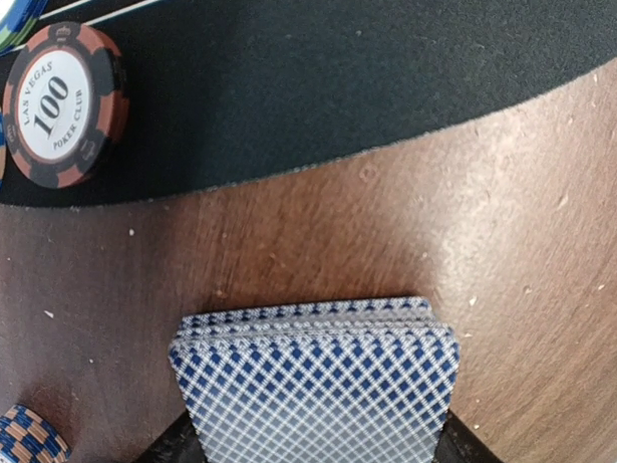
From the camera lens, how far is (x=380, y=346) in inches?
2.57

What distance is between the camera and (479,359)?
0.083 meters

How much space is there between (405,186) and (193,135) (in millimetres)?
47

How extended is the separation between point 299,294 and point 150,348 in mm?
49

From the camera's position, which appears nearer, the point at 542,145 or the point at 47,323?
the point at 542,145

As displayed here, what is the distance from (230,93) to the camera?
64 mm

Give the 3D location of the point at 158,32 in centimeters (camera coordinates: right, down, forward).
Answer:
(-3.3, -4.4, 6.0)

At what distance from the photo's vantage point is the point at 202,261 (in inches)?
3.10

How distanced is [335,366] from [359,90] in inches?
2.21

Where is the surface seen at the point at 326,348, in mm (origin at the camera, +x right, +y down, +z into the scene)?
(4, 24, 66)

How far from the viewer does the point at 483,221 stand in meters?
0.072

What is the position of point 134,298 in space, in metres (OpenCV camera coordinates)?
(-0.048, 0.018, 0.084)

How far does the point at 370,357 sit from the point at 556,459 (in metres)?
0.131

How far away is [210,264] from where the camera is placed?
0.259ft

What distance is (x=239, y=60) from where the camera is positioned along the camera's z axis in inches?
2.45

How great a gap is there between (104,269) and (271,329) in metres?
0.051

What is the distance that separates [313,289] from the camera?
0.260 ft

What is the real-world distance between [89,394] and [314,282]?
10.0 centimetres

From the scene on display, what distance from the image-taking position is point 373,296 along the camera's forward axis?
0.259 ft

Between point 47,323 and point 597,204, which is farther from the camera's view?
point 47,323
